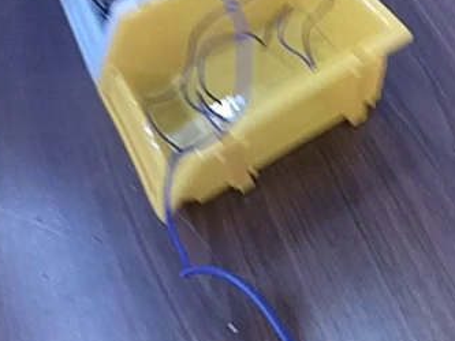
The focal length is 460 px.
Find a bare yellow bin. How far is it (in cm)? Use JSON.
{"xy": [320, 40], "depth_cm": 35.1}
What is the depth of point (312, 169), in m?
0.309
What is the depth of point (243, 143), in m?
0.243
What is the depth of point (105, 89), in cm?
30.2
